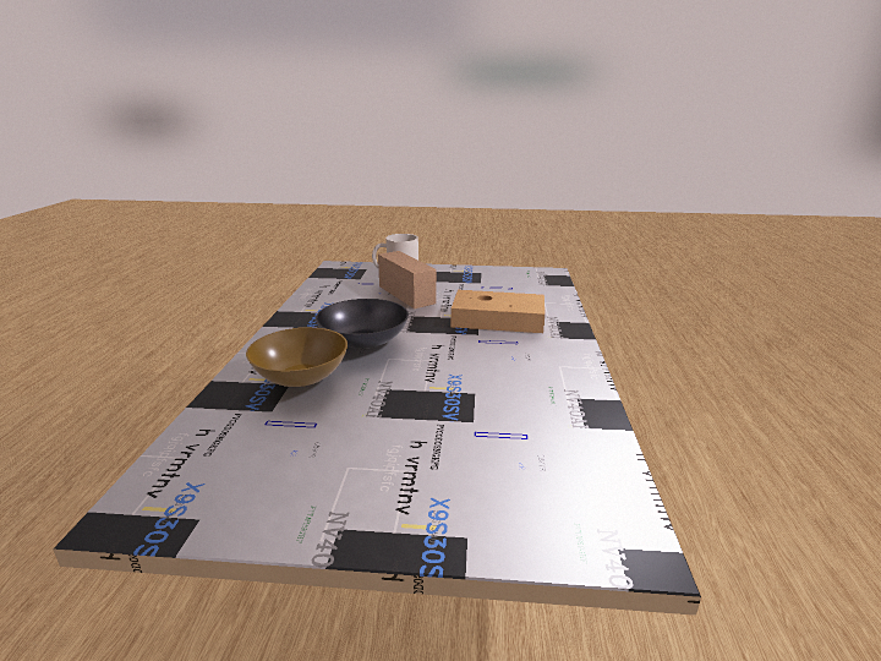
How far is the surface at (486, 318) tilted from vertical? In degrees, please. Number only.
0

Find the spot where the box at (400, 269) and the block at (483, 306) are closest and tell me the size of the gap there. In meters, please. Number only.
0.051

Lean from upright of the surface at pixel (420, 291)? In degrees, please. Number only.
0

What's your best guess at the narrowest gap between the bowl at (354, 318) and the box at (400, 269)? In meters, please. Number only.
0.094

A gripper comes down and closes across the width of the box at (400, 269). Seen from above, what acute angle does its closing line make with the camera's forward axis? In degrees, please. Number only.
57

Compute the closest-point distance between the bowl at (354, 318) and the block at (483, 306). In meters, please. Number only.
0.093

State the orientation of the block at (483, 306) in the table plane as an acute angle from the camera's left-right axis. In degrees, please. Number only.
9

